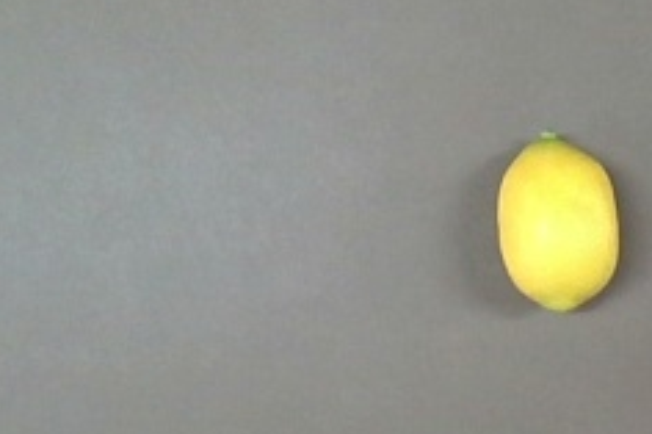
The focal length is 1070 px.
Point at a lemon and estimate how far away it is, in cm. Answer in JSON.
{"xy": [553, 208], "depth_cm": 51.6}
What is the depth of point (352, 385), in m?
0.59
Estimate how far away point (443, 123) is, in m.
0.58
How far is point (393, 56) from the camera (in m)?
0.58
